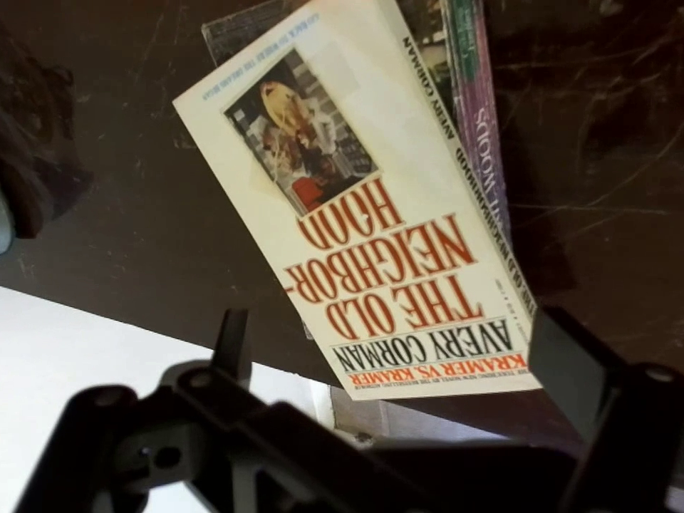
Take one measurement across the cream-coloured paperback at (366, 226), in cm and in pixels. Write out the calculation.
Physical size ≈ 17.4 cm
Edges: (272, 27), (447, 396)
Size in pixels = √((447 − 272)² + (396 − 27)²) = 408 px
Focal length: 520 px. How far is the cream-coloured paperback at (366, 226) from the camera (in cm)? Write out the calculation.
Distance = focal length × physical size / size in pixels = 520 × 17.4 / 408 = 22.2 cm
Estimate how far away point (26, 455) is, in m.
0.745
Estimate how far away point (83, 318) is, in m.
0.797
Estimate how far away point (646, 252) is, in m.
0.216
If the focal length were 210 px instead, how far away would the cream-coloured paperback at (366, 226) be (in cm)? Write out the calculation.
Distance = focal length × physical size / size in pixels = 210 × 17.4 / 408 = 9.0 cm
